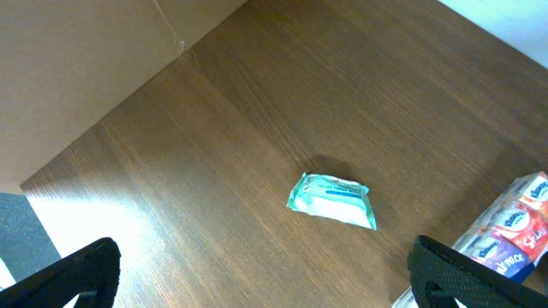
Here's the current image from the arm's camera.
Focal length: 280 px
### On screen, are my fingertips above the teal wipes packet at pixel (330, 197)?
no

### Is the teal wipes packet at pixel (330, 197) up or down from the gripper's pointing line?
down

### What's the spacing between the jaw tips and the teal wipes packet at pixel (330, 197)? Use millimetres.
304

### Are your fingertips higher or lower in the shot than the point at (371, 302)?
higher

